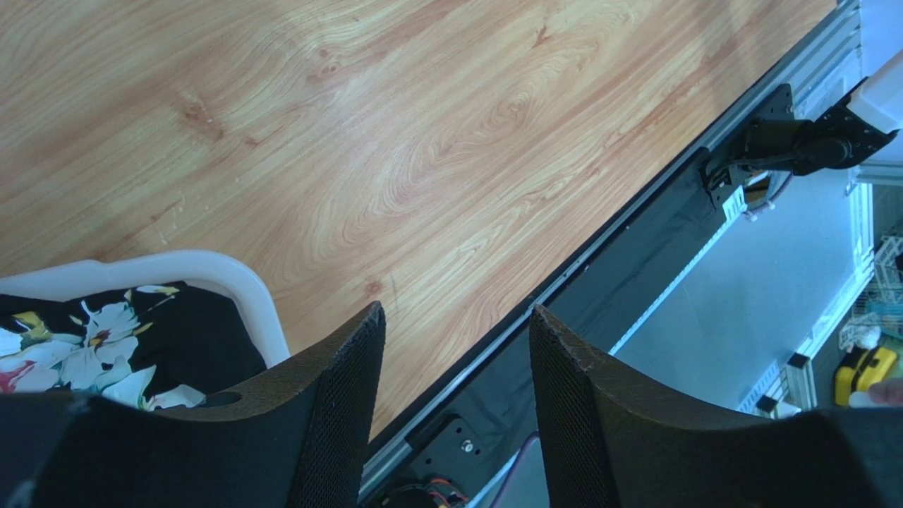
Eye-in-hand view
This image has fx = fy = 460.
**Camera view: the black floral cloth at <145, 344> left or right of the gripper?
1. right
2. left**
2.

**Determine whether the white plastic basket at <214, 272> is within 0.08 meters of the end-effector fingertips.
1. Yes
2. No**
2.

